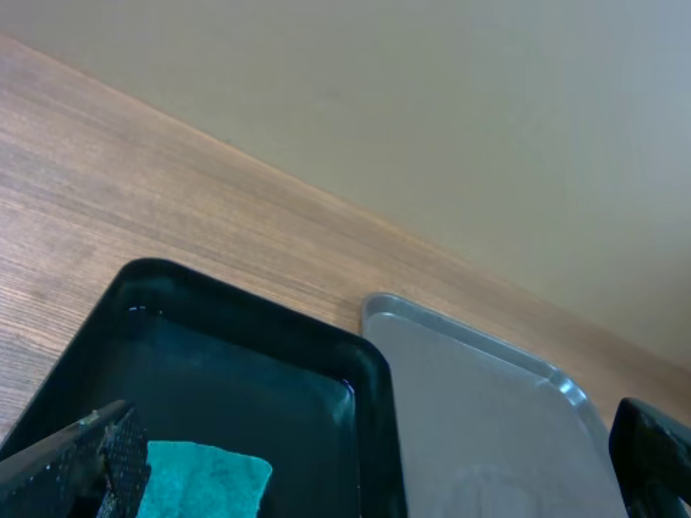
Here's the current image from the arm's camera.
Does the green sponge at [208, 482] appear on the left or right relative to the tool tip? left
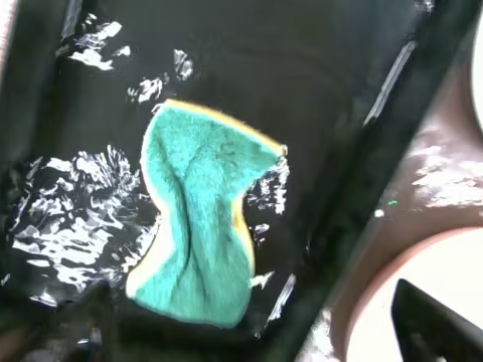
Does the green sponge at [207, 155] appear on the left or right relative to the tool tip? left
